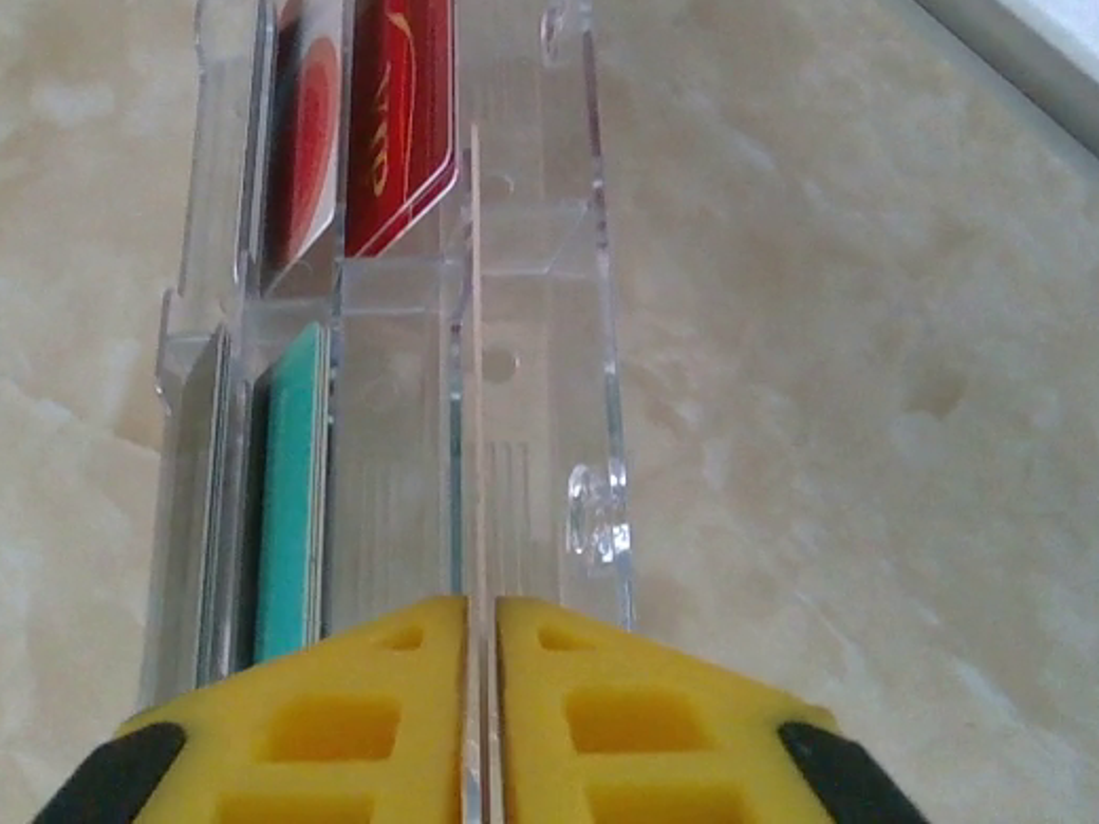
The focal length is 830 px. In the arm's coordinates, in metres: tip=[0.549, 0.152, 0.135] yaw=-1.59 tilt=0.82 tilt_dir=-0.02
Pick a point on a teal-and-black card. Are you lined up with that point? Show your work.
Teal-and-black card: at (290, 484)
Where the gripper would land if lowered straight down: (480, 643)
Offset right in the picture ≈ -0.035 m
Offset up in the picture ≈ 0.026 m
Picture right, in the arm's axes = (cos(yaw), sin(yaw)) = (cos(-1.59), sin(-1.59)) = (-0.019, -1.000)
Picture up, in the arm's axes = (-sin(yaw), cos(yaw)) = (1.000, -0.019)
Move = offset right × picture right + offset up × picture up = -0.035 × (-0.019, -1.000) + 0.026 × (1.000, -0.019) = (0.027, 0.035) m
Goal = tip + move = (0.549, 0.152) + (0.027, 0.035) = (0.576, 0.187) m
Distance to move = √(0.027² + 0.035²) = 0.044 m
Lined up (within 0.02 m)? 0.044 ≥ 0.02, so no
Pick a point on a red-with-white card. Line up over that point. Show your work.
Red-with-white card: at (400, 85)
Where the gripper would land if lowered straight down: (480, 643)
Offset right in the picture ≈ -0.016 m
Offset up in the picture ≈ 0.104 m
Picture right, in the arm's axes = (cos(yaw), sin(yaw)) = (cos(-1.59), sin(-1.59)) = (-0.019, -1.000)
Picture up, in the arm's axes = (-sin(yaw), cos(yaw)) = (1.000, -0.019)
Move = offset right × picture right + offset up × picture up = -0.016 × (-0.019, -1.000) + 0.104 × (1.000, -0.019) = (0.104, 0.014) m
Goal = tip + move = (0.549, 0.152) + (0.104, 0.014) = (0.653, 0.166) m
Distance to move = √(0.104² + 0.014²) = 0.105 m
Lined up before the move (within 0.02 m)? 0.105 ≥ 0.02, so no
